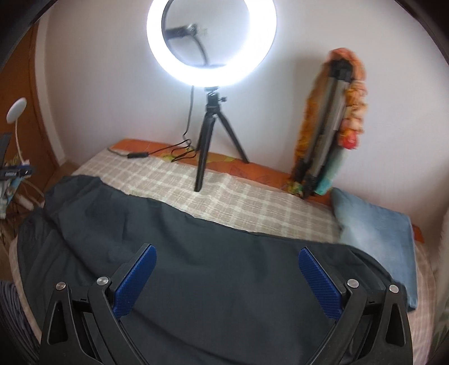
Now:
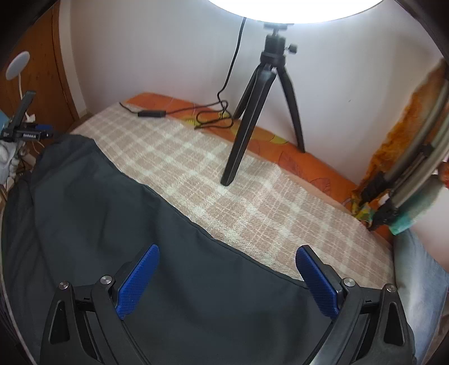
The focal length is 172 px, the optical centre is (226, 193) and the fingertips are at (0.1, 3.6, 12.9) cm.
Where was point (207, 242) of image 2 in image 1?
[192, 219]
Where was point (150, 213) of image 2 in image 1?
[156, 211]
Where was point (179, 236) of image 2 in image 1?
[175, 219]
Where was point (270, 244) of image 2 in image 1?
[230, 216]
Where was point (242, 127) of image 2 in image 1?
[201, 154]
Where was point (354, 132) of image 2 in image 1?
[277, 139]
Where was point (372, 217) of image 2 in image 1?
[301, 189]
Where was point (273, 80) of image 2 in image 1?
[214, 122]
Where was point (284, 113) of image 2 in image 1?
[228, 141]
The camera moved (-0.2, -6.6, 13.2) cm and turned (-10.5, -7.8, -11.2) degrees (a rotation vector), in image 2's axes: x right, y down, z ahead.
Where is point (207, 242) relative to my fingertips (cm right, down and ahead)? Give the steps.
In image 1: (192, 219)
Lens distortion: small
Without the rotation = (192, 219) rotated by (10.5, 7.8, 11.2) degrees = (215, 183)
Disparity in y = 183 - 242 = -59 px
Pixels from centre = 183 - 193 = -10 px
Depth = (focal length * move down - pixels from centre * move ahead) / disparity = (172 * (-6.6) - (-10) * 13.2) / (-59) = (-1135.2 - (-132)) / (-59) = -1003.2 / (-59) = 17.0 cm
Right of the camera = (x - centre x) * depth / focal length = (207 - 226) * 17.0 / 172 = -1.9 cm
Down from the camera = (y - centre y) * depth / focal length = (242 - 193) * 17.0 / 172 = 4.8 cm
From the fingertips = (right, down, depth) - fingertips = (-1.9, 4.8, 17.0) - (0.1, 3.6, 12.9) = (-2.0, 1.2, 4.1) cm
Between the fingers? no
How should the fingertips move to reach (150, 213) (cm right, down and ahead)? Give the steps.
In image 1: (156, 211)
Lens distortion: small
Without the rotation = (156, 211) rotated by (10.5, 7.8, 11.2) degrees = (183, 168)
Disparity in y = 168 - 213 = -45 px
Pixels from centre = 168 - 193 = -25 px
Depth = (focal length * move down - pixels from centre * move ahead) / disparity = (172 * (-6.6) - (-25) * 13.2) / (-45) = (-1135.2 - (-330)) / (-45) = -805.2 / (-45) = 17.9 cm
Right of the camera ~ -8.5 cm
Down from the camera ~ 2.2 cm
From the fingertips = (right, down, depth) - fingertips = (-8.5, 2.2, 17.9) - (0.1, 3.6, 12.9) = (-8.6, -1.4, 5.0) cm
Between the fingers? no
